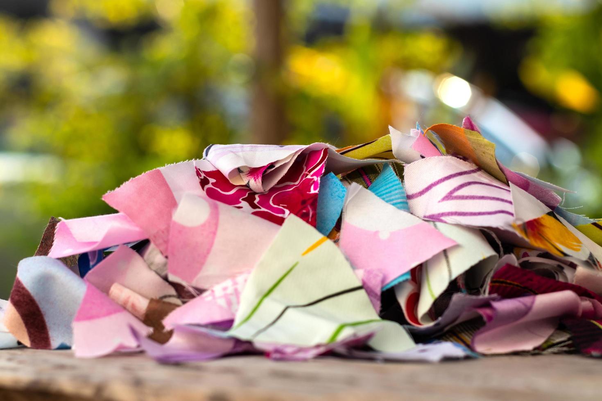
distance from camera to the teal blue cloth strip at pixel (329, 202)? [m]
Somewhere near 0.510 m.
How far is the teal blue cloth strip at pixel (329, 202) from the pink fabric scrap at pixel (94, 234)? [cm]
roughly 13.2 cm
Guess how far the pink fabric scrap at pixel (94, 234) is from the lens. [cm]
I'd estimate 50.2 cm.
